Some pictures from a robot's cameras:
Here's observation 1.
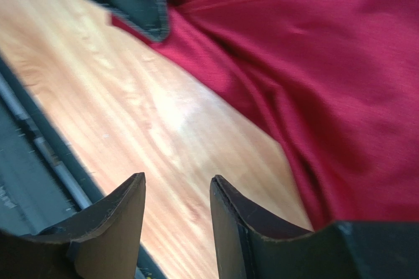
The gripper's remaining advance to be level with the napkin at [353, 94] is 3.2 cm.
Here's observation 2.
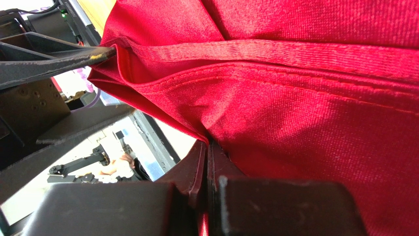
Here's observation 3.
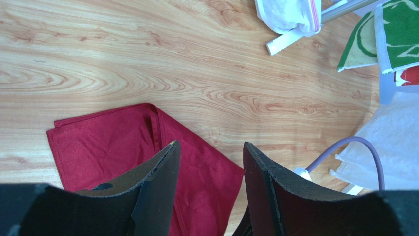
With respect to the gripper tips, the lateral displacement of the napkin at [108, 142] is 16.3 cm to the left.
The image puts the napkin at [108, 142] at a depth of 33.2 cm.
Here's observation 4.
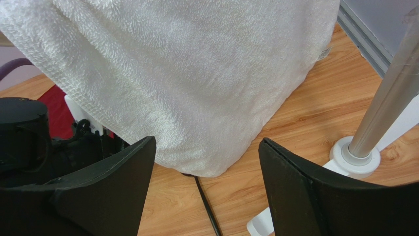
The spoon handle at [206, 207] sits 24.0 cm from the gripper's fingertips.
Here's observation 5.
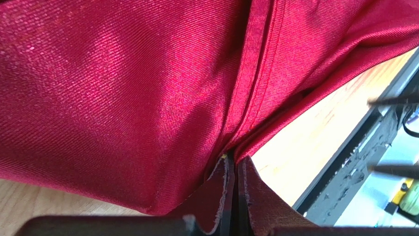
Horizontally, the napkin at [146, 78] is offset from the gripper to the left.
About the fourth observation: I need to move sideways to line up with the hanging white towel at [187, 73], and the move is 1.6 cm to the left.
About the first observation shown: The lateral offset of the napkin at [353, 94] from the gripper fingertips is 9.4 cm to the right.
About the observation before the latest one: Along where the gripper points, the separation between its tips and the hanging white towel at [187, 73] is 6.2 cm.
